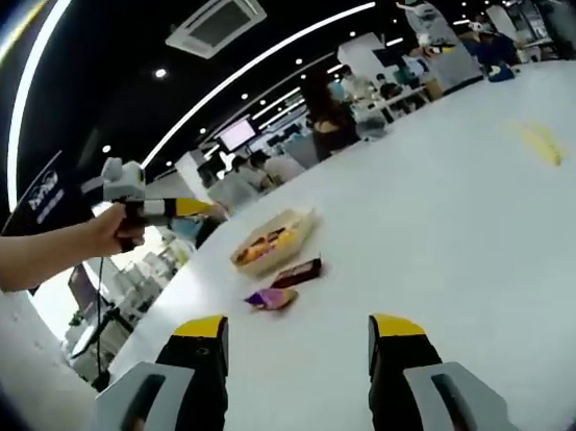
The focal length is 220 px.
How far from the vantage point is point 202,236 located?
8.475 feet

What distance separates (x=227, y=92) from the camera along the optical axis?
446.6 cm

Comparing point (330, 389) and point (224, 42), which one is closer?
point (330, 389)

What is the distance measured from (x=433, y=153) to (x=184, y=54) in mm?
3373

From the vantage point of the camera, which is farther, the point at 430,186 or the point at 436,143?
the point at 436,143

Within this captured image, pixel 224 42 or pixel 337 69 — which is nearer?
pixel 224 42

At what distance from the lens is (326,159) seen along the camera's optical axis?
107.7 cm

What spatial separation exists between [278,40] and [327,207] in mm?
3903

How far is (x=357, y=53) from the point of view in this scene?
4136 mm

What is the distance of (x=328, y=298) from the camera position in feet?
0.775

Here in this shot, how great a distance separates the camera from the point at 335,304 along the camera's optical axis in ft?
0.722

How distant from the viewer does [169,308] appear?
1.766 feet

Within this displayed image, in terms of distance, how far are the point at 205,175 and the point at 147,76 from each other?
7.202 feet

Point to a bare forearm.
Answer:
(50, 250)

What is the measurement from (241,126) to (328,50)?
3.810 metres

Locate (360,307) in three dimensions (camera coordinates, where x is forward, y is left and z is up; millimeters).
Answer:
(195, -71, -91)

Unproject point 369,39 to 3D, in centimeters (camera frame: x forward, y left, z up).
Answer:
(389.6, -195.2, 441.1)

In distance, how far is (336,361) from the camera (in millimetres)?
154
